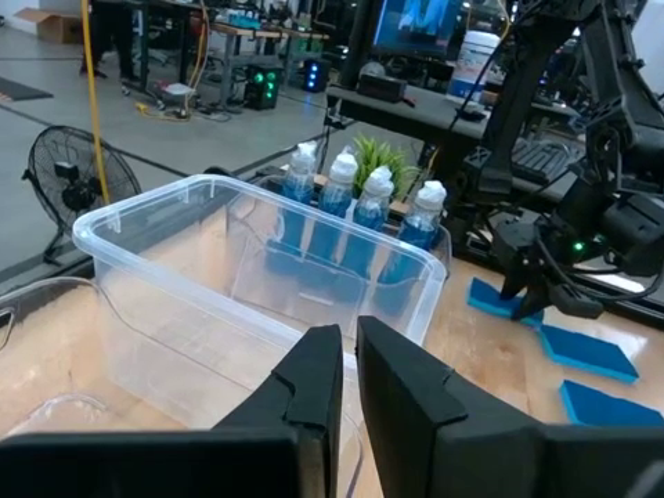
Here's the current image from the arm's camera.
What's the depth to pixel (13,49)?
[A] 463 centimeters
[B] 992 centimeters
-> A
Tell me the distance from the viewpoint to pixel (71,174).
[A] 170 centimeters
[B] 99 centimeters
[C] 291 centimeters
[D] 499 centimeters
-> A
How far does the camera sit from pixel (412,461)?
[A] 7 centimeters
[B] 2 centimeters
[C] 12 centimeters
[D] 4 centimeters
-> A
Check whether the distance from the camera to pixel (172,101) is below 600 centimeters.
[A] No
[B] Yes
-> B
how far between pixel (71,174) and pixel (103,90)
[A] 191 centimeters
[B] 321 centimeters
-> B
What depth would a depth sensor at the camera report for pixel (79,224)?
[A] 31 centimeters
[B] 58 centimeters
[C] 16 centimeters
-> A
Looking at this photo, is pixel (103,90) or pixel (226,385) farther from where the picture was taken?
[A] pixel (103,90)
[B] pixel (226,385)
-> A
